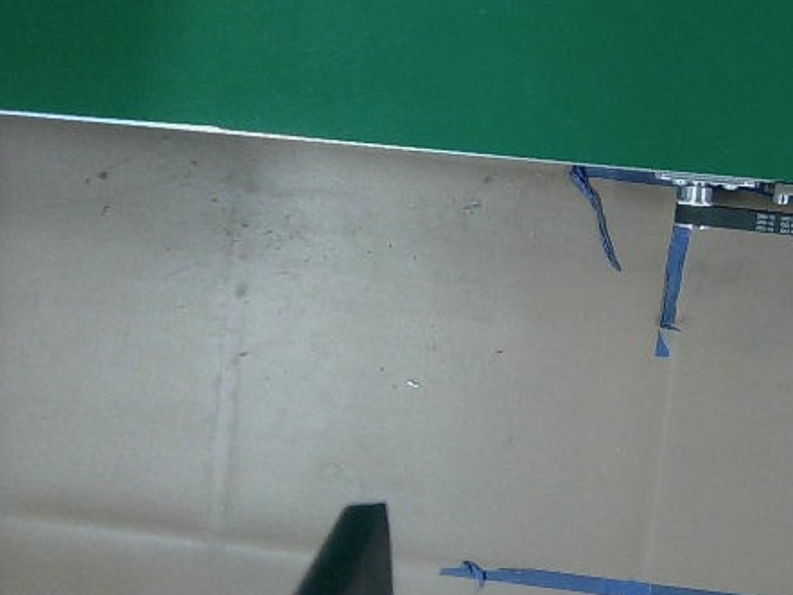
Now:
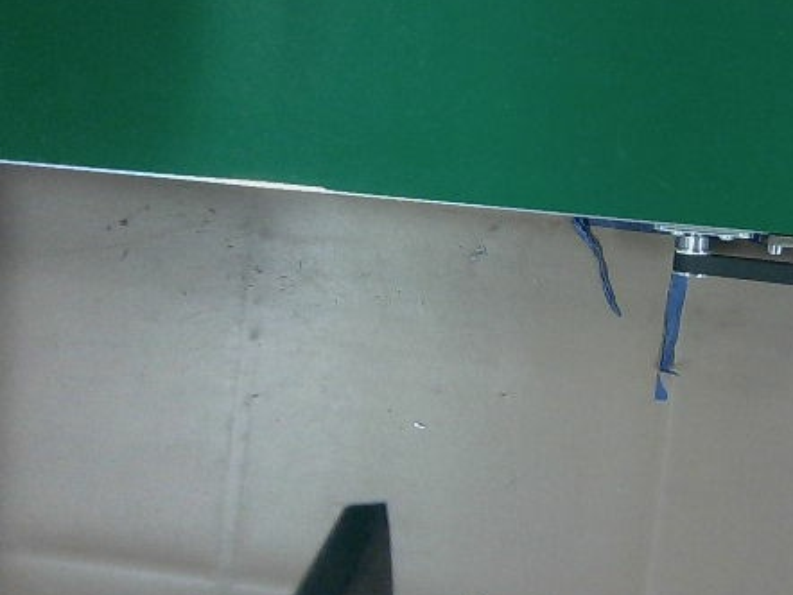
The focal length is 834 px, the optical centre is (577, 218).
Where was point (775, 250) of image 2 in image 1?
[782, 199]
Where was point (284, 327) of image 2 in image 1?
[272, 283]
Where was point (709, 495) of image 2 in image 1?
[711, 453]
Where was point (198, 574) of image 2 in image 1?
[188, 535]
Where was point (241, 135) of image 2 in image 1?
[221, 80]
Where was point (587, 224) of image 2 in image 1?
[585, 176]
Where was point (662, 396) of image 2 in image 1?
[664, 353]
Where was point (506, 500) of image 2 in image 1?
[503, 459]
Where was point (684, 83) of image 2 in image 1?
[688, 23]
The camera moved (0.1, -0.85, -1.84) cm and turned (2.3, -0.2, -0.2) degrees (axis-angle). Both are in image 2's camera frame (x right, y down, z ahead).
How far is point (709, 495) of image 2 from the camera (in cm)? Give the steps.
In image 1: (711, 453)
Lens distortion: small
Corrected for the turn = (711, 453) rotated by (-2.3, 0.2, 0.2) degrees = (715, 490)
Disparity in x = 715 - 709 = 6 px, too small to triangulate
Estimated depth ≈ 48.7 cm
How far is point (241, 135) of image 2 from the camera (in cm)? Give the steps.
In image 1: (221, 80)
Lens distortion: small
Corrected for the turn = (221, 80) rotated by (-2.3, 0.2, 0.2) degrees = (227, 113)
Disparity in y = 113 - 135 = -22 px
Pixels from centre = 113 - 218 = -105 px
Depth = (focal length × move down - pixels from centre × move ahead) / disparity = (834 × (-0.85) - (-105) × (-1.84)) / (-22) = (-708.9 - 193.2) / (-22) = -902.1 / (-22) = 41.0 cm
